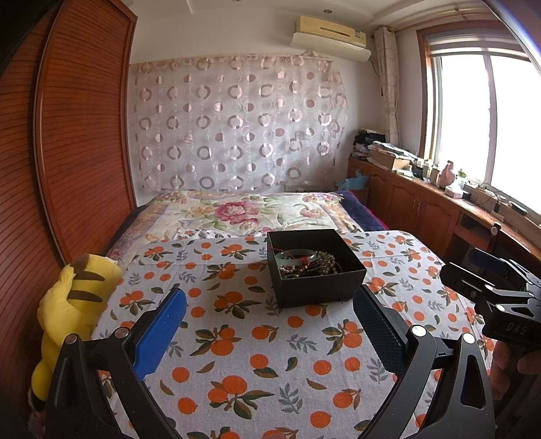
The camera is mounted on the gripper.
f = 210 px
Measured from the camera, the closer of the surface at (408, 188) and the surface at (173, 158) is the surface at (408, 188).
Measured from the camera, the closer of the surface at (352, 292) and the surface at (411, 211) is the surface at (352, 292).
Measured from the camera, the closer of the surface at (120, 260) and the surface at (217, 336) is the surface at (217, 336).
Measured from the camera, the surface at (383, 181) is 168 centimeters away.
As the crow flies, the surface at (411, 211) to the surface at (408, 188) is 18 centimeters.
